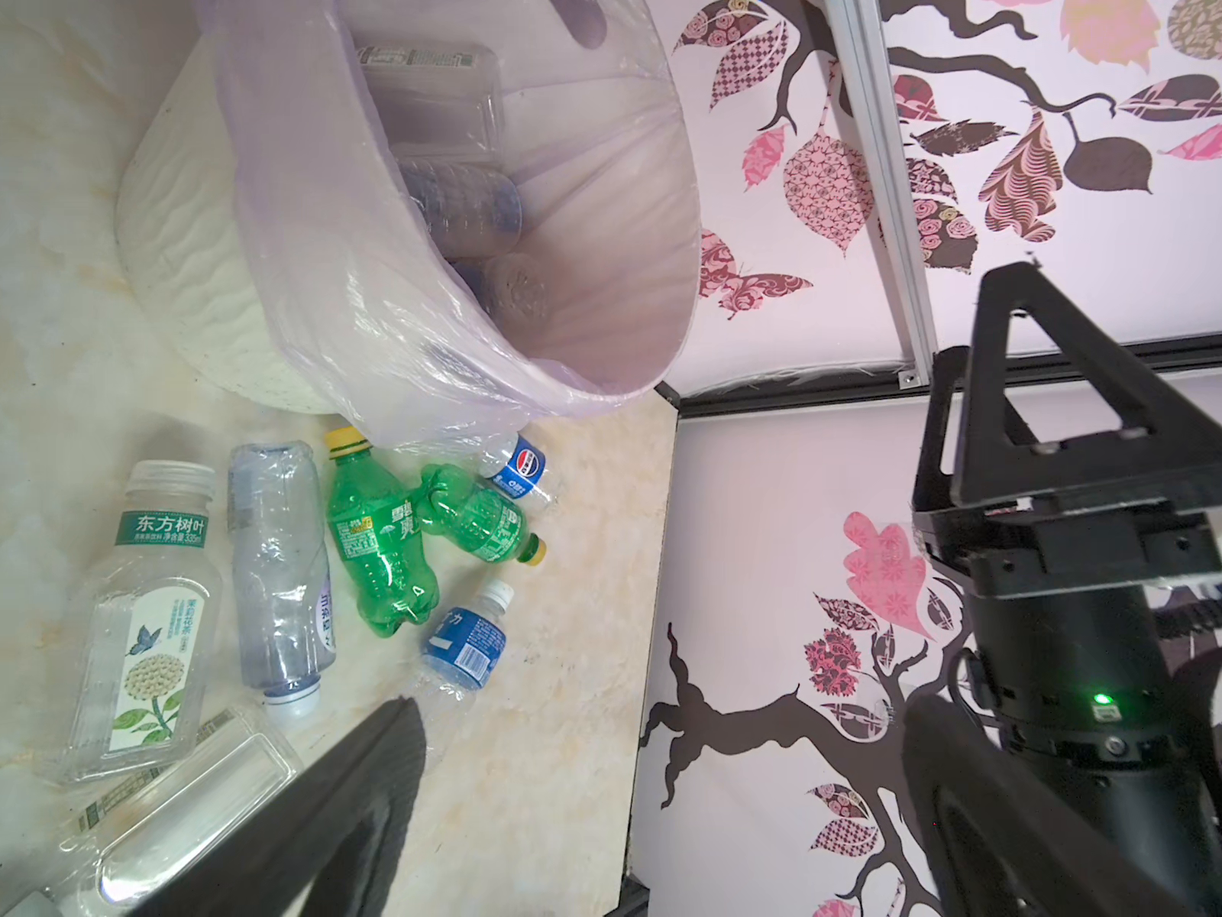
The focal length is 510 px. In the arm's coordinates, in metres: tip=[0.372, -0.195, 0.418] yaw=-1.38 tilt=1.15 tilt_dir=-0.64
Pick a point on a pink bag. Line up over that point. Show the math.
Pink bag: at (275, 199)
Spot straight below the gripper: (60, 609)
Gap right in the image ≈ -0.015 m (measured in the arm's xy plane; from this camera angle, the point appears right of the landing spot)
Gap up in the image ≈ 0.149 m
Image right, in the arm's axes = (cos(yaw), sin(yaw)) = (cos(-1.38), sin(-1.38)) = (0.190, -0.982)
Image up, in the arm's axes = (-sin(yaw), cos(yaw)) = (0.982, 0.190)
Move = gap right × image right + gap up × image up = -0.015 × (0.190, -0.982) + 0.149 × (0.982, 0.190) = (0.143, 0.043) m
Goal = tip + move = (0.372, -0.195) + (0.143, 0.043) = (0.515, -0.152) m
Length of the move = √(0.143² + 0.043²) = 0.149 m
Lined up already (within 0.02 m)? 0.149 ≥ 0.02, so no
